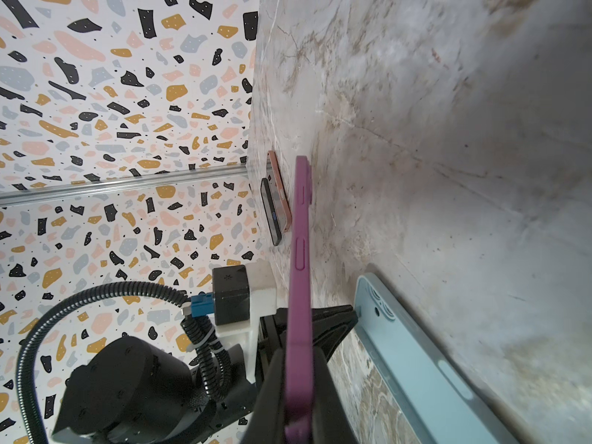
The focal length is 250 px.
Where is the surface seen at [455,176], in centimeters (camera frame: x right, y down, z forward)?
(8.5, -2.3, 13.2)

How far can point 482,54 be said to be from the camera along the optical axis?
10.9 cm

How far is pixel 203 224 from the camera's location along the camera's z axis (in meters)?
0.93

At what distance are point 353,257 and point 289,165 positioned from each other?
217mm

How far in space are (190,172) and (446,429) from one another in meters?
0.97

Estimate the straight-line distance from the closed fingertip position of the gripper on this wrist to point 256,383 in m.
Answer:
0.14

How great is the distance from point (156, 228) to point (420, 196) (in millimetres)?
933

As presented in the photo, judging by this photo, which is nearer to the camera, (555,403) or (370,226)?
(555,403)

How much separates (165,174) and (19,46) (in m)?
0.48

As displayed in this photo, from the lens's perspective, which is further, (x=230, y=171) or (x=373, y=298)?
(x=230, y=171)

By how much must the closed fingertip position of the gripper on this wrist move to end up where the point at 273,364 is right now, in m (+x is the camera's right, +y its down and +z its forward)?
(-0.008, -0.005, -0.011)

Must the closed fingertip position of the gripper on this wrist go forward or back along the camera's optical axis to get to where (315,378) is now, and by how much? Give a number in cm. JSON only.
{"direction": "back", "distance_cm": 1.9}

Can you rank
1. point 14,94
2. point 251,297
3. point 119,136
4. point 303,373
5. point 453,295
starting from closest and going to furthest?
1. point 303,373
2. point 453,295
3. point 251,297
4. point 14,94
5. point 119,136

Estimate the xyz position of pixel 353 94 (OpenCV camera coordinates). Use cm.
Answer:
(4.8, -10.1, 20.8)

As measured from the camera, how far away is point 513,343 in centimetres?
11.7

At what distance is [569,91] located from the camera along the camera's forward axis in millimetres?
85

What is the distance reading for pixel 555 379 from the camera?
0.10m

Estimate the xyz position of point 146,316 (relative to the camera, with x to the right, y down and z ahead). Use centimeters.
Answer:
(-48.8, 28.8, 82.2)

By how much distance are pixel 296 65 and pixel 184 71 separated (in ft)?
1.27

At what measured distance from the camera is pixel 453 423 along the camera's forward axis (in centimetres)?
15.7

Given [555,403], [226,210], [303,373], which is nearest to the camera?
[303,373]

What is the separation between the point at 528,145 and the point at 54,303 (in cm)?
111.3

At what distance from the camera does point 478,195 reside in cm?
12.1

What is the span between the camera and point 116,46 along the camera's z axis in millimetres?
488

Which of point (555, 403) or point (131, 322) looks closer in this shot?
point (555, 403)

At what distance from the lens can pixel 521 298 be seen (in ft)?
0.36

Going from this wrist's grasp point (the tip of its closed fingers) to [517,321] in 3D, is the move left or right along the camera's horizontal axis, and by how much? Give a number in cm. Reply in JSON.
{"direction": "right", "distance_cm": 10.2}
